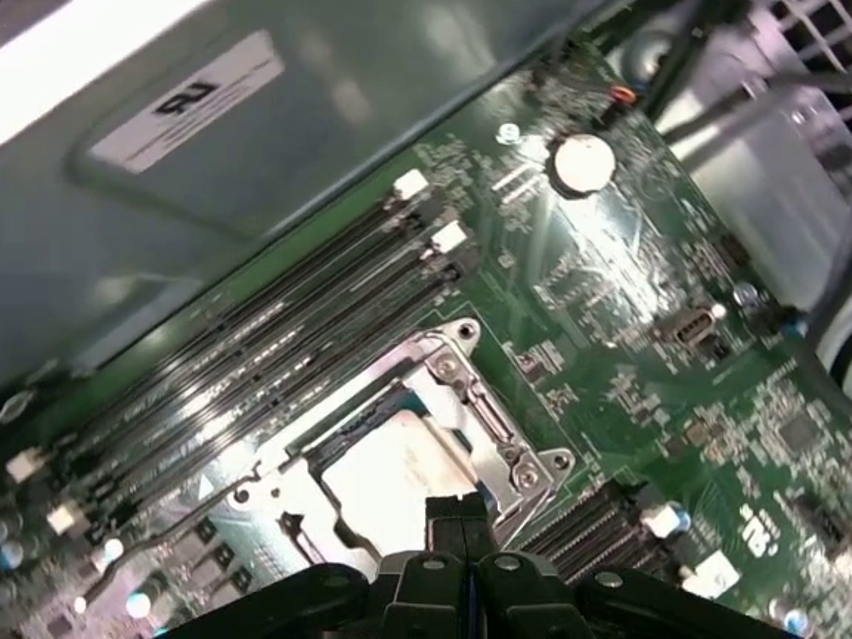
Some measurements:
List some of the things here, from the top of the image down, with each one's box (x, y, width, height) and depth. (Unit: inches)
1. black cable: [662, 87, 90, 58], 8.7 in
2. black RAM slot: [61, 232, 347, 248], 7.6 in
3. black RAM slot: [551, 517, 82, 61], 7.8 in
4. black RAM slot: [558, 527, 84, 53], 7.8 in
5. black RAM slot: [601, 542, 52, 28], 7.8 in

